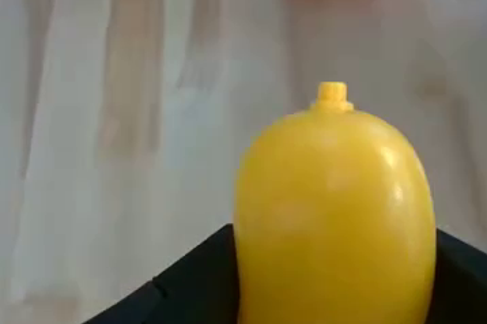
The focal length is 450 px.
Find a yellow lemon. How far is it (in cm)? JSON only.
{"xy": [332, 249], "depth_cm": 7.9}
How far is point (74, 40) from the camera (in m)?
0.331
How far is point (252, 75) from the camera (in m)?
0.326
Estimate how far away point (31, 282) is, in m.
0.264
